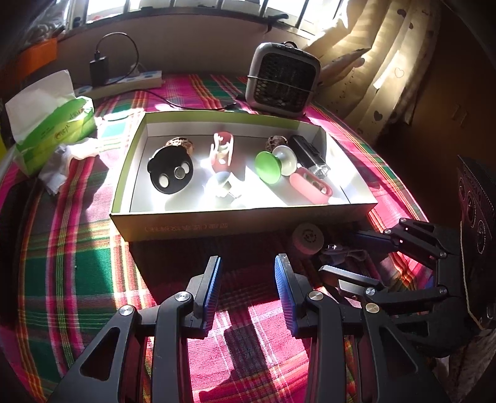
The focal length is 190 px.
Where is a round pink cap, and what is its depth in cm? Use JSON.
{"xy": [307, 239], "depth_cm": 14.7}
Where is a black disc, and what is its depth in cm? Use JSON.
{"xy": [170, 174], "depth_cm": 15.0}
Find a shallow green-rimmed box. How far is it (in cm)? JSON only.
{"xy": [198, 228], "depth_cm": 13.1}
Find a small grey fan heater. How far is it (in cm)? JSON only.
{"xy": [284, 81], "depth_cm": 26.0}
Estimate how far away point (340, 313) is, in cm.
6.4
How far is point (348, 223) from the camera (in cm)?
19.1
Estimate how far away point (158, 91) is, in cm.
30.3
